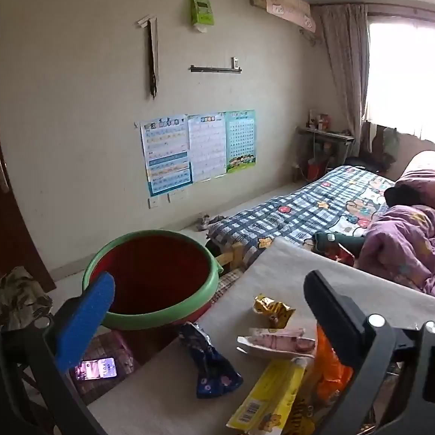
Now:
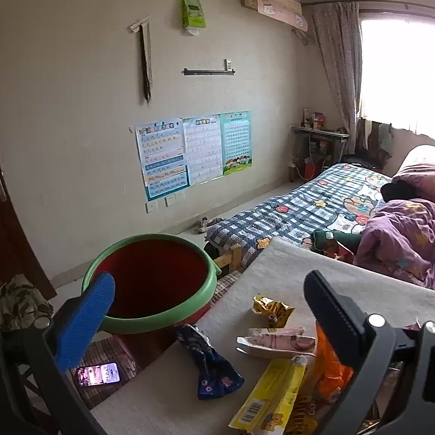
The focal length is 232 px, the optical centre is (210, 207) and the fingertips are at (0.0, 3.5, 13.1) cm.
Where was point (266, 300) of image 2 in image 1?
[267, 300]
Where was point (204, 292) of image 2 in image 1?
[206, 290]
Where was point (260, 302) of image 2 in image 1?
[262, 302]
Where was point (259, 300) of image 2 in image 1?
[260, 300]
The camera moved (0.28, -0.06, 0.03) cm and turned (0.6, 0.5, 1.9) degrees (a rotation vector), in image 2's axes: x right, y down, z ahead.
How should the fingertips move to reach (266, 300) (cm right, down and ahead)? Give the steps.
Same point in image 1: (267, 300)
Lens distortion: too large to triangulate
Depth by eye ≈ 32.6 cm
Right of the camera ≈ 8.5 cm
Down from the camera ≈ 14.2 cm
From the fingertips = (right, down, depth) − fingertips = (8.5, 14.2, 32.6) − (0.0, 3.5, 13.1) = (8.5, 10.7, 19.5) cm
Between the fingers? no
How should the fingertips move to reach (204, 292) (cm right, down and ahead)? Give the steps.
Same point in image 1: (206, 290)
Lens distortion: small
Without the rotation = (206, 290) rotated by (-0.6, -0.5, -1.9) degrees = (207, 293)
Disparity in x = 207 − 204 = 3 px, too small to triangulate
Depth by eye ≈ 32.0 cm
Right of the camera ≈ -0.8 cm
Down from the camera ≈ 12.3 cm
From the fingertips = (right, down, depth) − fingertips = (-0.8, 12.3, 32.0) − (0.0, 3.5, 13.1) = (-0.8, 8.8, 18.9) cm
Between the fingers? no
